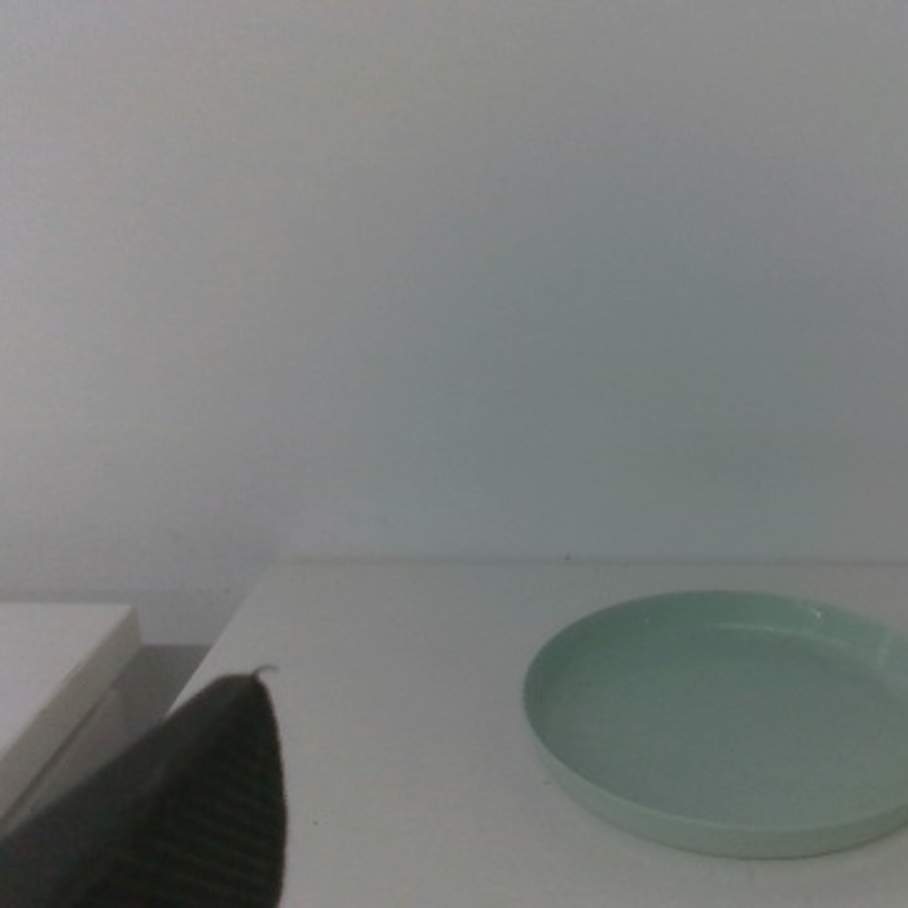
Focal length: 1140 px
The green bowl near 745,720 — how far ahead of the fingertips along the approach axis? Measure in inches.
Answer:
12.8 in
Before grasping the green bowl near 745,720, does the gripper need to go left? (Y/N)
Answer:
N
